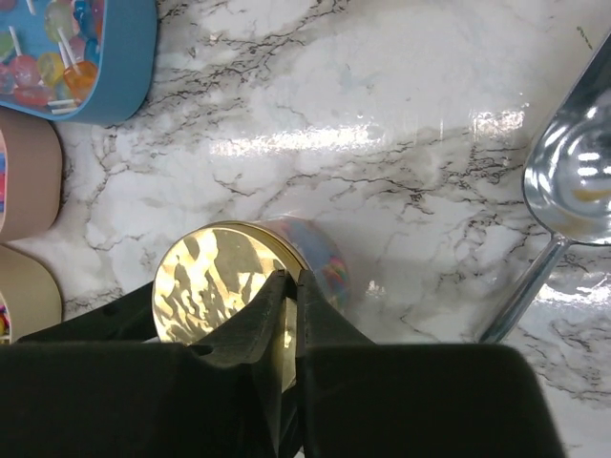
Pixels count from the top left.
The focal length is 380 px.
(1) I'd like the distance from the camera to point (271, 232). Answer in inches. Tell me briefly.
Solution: The camera is separated from point (271, 232) by 6.5 in.
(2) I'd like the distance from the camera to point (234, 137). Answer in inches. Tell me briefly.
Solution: The camera is separated from point (234, 137) by 8.9 in.
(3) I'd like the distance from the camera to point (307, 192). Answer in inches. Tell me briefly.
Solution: The camera is separated from point (307, 192) by 8.4 in.
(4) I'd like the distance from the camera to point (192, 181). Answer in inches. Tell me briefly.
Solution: The camera is separated from point (192, 181) by 9.5 in.
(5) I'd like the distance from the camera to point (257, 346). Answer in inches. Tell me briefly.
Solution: The camera is separated from point (257, 346) by 3.0 in.
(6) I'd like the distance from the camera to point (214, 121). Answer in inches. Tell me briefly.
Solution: The camera is separated from point (214, 121) by 9.0 in.
